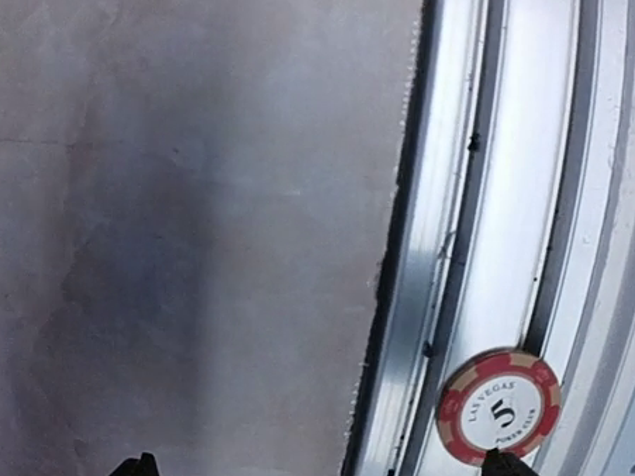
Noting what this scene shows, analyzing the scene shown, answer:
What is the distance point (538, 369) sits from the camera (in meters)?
0.133

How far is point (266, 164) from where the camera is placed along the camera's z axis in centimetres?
12.7

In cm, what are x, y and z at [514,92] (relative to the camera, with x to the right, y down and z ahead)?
(5.3, -3.9, 12.3)

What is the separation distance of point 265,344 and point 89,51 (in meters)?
0.096

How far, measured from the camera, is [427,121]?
12.5 centimetres

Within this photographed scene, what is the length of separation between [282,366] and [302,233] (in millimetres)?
39

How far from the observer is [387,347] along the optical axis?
5.34 inches

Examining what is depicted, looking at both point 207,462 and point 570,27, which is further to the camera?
point 207,462

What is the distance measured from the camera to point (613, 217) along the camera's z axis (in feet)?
0.417

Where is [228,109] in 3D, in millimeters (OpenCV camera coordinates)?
(-23, -33, 125)

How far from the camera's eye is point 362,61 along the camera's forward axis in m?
0.123

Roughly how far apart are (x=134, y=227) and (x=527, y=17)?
0.123 meters

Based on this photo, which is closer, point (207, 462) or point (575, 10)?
point (575, 10)

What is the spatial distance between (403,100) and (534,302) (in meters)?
0.068

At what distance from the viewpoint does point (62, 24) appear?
120mm

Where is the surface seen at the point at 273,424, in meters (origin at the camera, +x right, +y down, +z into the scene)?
(-0.013, 0.055, 0.140)

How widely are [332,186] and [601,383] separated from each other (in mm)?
105

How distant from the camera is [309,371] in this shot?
0.450 ft

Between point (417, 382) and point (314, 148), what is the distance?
2.82 inches

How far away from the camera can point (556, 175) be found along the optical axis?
12.7 centimetres
